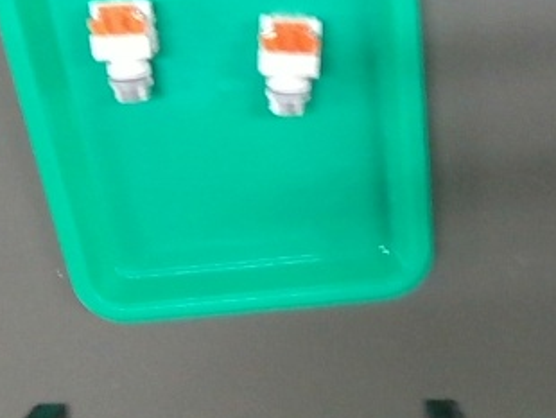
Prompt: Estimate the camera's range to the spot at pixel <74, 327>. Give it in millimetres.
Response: Around 570 millimeters.

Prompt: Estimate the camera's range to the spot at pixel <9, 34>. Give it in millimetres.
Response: Around 446 millimeters.

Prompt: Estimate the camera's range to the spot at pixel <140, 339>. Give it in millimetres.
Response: Around 571 millimeters.

